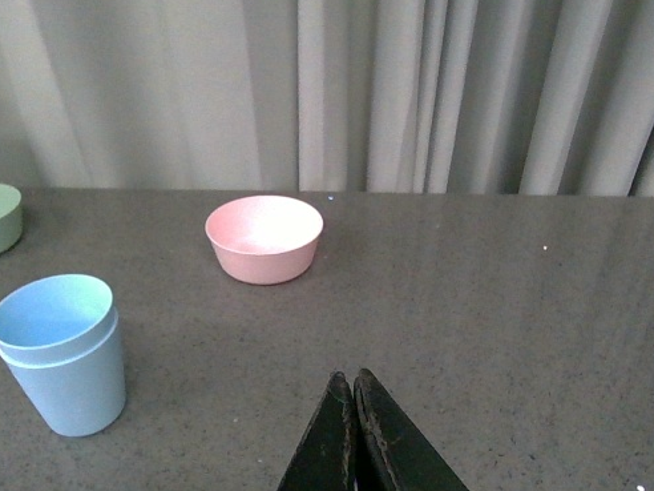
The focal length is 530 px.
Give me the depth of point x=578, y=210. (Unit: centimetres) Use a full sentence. From the look of it, point x=578, y=210 is 68.9cm from the camera.
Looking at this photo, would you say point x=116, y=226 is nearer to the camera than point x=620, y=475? Nope.
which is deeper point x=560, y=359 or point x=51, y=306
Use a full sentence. Between point x=51, y=306 and point x=560, y=359, the one that lies farther from the camera is point x=560, y=359.
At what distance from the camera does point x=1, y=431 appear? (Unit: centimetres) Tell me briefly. The camera is separated from point x=1, y=431 by 36.7cm.
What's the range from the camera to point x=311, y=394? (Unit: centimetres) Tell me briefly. The camera is separated from point x=311, y=394 by 40.8cm.
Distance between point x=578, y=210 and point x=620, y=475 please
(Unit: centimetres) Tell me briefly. Point x=620, y=475 lies at a distance from point x=578, y=210 of about 41.1cm.
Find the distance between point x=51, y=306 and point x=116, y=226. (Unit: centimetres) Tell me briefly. Going straight from point x=51, y=306 to point x=116, y=226 covers 27.2cm.
